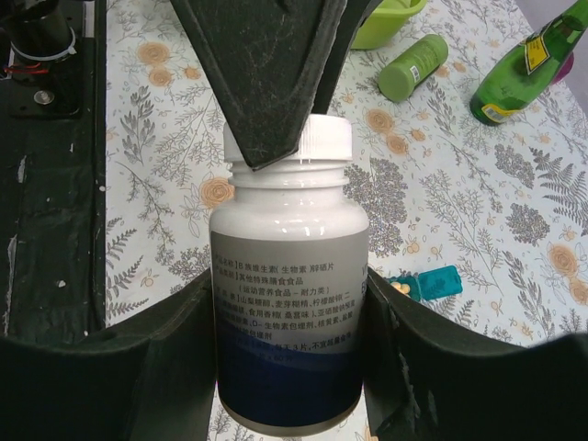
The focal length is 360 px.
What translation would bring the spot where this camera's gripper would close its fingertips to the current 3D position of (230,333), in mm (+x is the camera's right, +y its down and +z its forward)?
(-17, 13, -45)

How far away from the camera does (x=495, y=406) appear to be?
0.05 metres

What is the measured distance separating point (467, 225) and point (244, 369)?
1.328 feet

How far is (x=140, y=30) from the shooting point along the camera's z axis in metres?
0.46

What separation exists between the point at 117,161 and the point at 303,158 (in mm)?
351

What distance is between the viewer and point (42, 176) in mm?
364

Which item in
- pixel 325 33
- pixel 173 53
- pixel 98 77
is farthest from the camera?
pixel 173 53

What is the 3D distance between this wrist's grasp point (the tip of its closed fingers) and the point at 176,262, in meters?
0.23

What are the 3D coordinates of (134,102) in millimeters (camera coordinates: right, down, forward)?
(-186, -142, 418)

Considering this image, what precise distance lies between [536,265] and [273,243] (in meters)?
0.45

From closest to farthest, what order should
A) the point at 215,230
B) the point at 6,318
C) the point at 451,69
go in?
the point at 215,230 < the point at 6,318 < the point at 451,69

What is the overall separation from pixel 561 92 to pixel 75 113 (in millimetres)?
711

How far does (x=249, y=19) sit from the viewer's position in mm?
83

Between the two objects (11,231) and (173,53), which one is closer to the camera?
(11,231)

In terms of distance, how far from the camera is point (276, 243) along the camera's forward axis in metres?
0.09

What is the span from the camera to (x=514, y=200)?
468mm

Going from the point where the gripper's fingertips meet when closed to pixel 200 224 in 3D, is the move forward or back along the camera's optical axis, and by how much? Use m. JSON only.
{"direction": "forward", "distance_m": 0.223}

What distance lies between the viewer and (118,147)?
15.39 inches

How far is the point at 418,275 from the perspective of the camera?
37.3 cm

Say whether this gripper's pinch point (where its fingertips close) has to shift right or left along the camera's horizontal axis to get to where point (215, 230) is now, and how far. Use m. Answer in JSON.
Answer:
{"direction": "left", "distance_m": 0.021}

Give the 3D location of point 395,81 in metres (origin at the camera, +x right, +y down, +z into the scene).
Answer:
(0.133, -0.189, 0.474)

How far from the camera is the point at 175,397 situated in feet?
0.27

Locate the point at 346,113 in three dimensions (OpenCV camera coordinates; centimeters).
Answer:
(6.9, -14.6, 47.3)

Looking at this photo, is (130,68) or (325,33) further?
(130,68)

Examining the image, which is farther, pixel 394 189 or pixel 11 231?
pixel 394 189

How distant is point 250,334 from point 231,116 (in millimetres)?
58

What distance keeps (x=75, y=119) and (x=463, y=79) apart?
535mm
